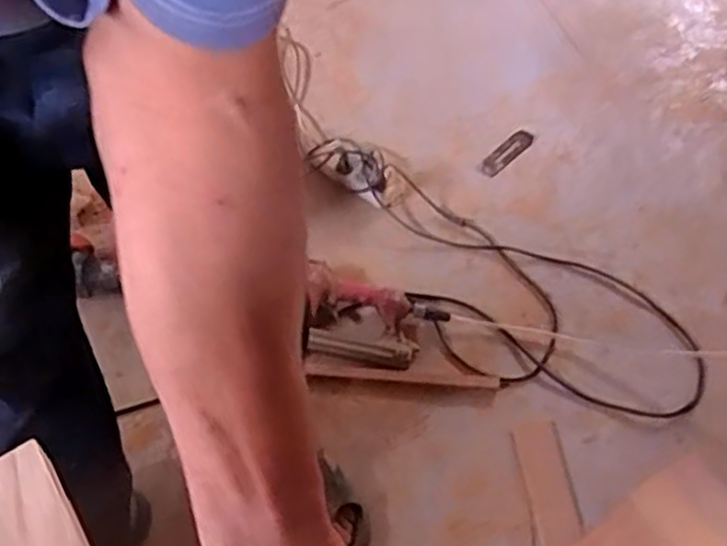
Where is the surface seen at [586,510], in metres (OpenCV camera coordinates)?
(0.322, 0.343, 1.057)

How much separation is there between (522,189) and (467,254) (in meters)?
0.226

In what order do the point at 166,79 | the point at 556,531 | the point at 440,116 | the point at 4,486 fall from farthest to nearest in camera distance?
the point at 440,116
the point at 556,531
the point at 4,486
the point at 166,79

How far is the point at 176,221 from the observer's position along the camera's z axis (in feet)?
1.056

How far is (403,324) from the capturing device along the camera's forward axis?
4.104 ft

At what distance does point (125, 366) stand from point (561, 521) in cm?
71.7

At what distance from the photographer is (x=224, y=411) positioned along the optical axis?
0.345 m

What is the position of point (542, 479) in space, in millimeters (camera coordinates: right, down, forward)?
(267, 307, 1091)

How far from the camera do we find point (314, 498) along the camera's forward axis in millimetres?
372

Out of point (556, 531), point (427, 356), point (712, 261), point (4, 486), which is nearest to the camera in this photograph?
point (4, 486)

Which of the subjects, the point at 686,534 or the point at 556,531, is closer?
the point at 686,534

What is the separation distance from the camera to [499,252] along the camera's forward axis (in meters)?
1.401

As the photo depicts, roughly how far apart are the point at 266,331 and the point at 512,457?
85.2 centimetres

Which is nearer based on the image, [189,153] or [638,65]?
[189,153]

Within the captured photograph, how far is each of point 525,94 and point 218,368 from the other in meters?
1.531

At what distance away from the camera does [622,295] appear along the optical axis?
1.339 m

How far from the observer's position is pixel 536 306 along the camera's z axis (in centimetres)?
131.9

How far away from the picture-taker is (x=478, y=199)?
148.7cm

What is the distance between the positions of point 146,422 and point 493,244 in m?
0.713

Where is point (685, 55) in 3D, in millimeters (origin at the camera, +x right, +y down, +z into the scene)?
(841, -568, 1903)

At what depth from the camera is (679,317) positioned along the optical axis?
4.296 ft

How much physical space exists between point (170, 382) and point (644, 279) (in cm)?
122.0

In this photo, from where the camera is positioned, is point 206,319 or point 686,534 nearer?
point 206,319
